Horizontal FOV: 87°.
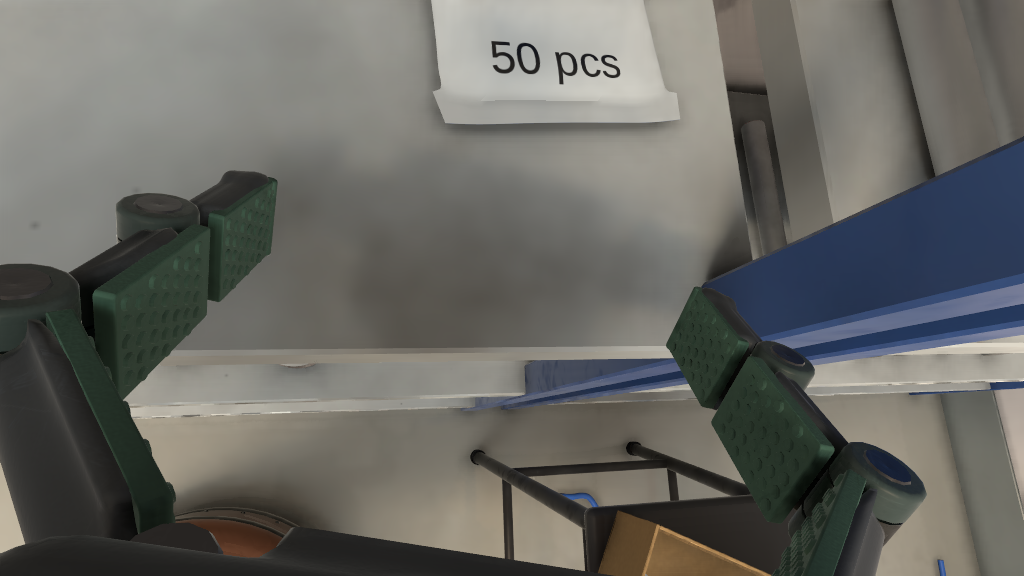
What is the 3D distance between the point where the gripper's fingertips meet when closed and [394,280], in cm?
7.5

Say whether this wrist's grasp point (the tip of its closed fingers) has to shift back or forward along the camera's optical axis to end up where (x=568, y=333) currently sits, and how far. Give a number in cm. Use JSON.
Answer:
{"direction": "forward", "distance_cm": 7.3}

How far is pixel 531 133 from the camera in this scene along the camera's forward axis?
0.868 ft

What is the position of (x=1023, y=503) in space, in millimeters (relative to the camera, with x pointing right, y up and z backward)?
(1155, -487, -1219)

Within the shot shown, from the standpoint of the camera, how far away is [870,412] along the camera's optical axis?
134.3 cm

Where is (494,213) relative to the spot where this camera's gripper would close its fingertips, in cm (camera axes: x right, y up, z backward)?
(-0.1, 3.0, -8.0)

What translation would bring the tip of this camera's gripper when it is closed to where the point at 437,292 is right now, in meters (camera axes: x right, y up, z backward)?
(-0.025, -0.007, -0.065)

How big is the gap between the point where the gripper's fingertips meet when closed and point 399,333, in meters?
0.07

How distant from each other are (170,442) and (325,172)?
3.266 feet

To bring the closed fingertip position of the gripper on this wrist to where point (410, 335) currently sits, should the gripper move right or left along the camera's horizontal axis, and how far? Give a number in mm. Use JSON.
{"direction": "left", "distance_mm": 36}

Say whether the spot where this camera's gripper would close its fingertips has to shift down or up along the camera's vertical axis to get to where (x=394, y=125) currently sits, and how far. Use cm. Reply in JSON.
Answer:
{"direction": "up", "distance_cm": 7.0}

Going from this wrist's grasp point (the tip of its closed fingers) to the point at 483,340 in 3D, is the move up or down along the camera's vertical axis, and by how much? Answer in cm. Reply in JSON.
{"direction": "down", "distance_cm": 2.8}

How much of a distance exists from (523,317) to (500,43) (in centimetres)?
13.2

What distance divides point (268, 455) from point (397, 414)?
0.816 ft

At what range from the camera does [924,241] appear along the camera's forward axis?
0.506ft

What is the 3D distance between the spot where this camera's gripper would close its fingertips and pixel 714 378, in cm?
7.4

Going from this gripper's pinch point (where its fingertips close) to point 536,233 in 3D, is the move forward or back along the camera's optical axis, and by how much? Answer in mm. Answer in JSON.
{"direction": "forward", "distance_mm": 82}

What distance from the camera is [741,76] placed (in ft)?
2.51

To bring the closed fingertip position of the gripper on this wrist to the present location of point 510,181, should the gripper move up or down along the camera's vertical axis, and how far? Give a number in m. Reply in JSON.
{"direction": "up", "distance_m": 0.046}

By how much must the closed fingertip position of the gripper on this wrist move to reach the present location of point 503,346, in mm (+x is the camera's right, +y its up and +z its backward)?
(3, -30, -65)
